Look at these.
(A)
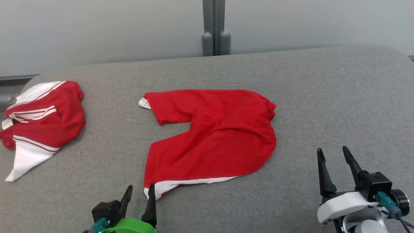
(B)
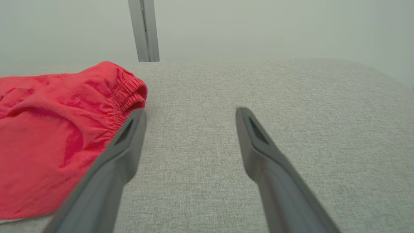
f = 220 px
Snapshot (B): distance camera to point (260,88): 13.9 inches
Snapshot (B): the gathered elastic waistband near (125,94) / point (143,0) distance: 20.5 inches
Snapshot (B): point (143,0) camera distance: 24.8 inches
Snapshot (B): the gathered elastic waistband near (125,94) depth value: 9.3 inches
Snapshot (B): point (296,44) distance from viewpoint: 29.1 inches
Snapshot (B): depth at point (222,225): 7.5 inches
